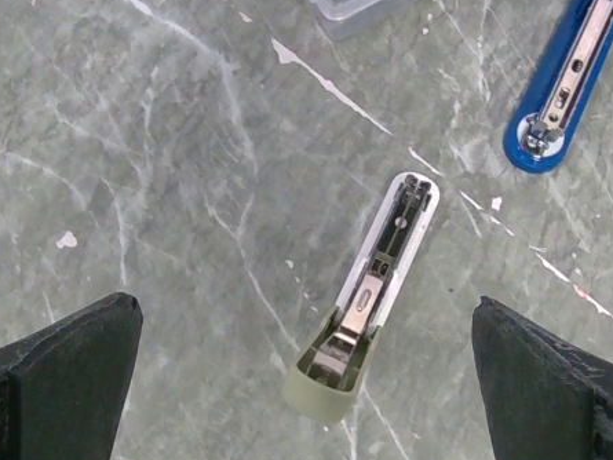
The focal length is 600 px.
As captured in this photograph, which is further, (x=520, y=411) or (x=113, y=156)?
(x=113, y=156)

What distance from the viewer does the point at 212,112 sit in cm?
37.8

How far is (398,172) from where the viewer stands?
362 millimetres

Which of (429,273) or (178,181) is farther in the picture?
(178,181)

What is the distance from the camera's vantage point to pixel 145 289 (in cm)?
35.5

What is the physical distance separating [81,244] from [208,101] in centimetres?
11.8

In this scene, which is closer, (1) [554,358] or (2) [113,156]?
(1) [554,358]

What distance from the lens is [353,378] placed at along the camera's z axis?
0.804ft

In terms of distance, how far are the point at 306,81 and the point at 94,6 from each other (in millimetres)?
153

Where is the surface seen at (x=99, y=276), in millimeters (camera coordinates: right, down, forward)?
(-123, 28, 359)

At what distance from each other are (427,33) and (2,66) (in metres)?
0.278

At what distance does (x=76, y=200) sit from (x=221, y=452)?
0.175 metres

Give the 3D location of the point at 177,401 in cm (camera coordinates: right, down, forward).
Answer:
(-7.3, 9.7, 34.0)

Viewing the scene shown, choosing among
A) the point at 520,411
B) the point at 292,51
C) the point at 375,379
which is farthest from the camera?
the point at 292,51

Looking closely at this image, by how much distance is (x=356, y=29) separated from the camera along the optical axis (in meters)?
0.377

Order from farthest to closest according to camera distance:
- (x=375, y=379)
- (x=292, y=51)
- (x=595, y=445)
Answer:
1. (x=292, y=51)
2. (x=375, y=379)
3. (x=595, y=445)

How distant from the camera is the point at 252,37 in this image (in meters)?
0.388

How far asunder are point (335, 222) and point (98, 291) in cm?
14.7

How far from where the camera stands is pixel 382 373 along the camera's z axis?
335 mm

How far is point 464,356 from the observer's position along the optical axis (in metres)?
0.334

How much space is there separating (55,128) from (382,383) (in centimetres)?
25.7

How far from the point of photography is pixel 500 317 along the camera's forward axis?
0.413 ft

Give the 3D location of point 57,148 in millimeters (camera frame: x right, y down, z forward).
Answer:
(-157, -52, 380)
